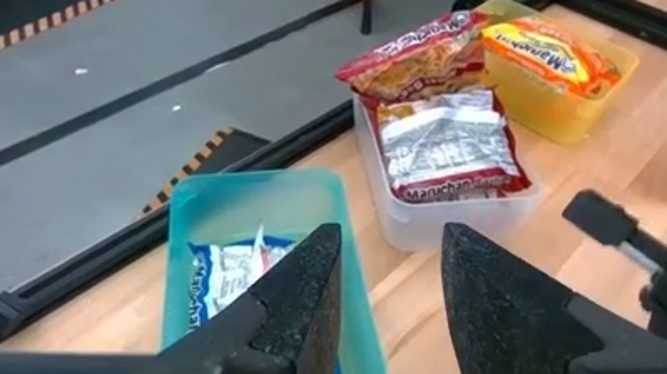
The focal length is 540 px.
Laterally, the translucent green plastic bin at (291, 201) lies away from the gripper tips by 5.0 cm left.
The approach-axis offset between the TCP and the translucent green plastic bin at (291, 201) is 30.1 cm.
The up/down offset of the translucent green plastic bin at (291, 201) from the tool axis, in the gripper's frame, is 13.4 cm down.
